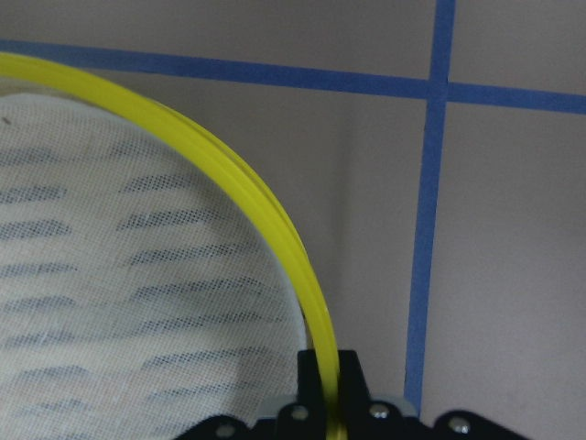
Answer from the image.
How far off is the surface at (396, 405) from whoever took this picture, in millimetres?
Around 117 millimetres.
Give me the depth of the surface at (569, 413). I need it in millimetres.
Around 233 millimetres.
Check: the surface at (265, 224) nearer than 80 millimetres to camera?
Nope.
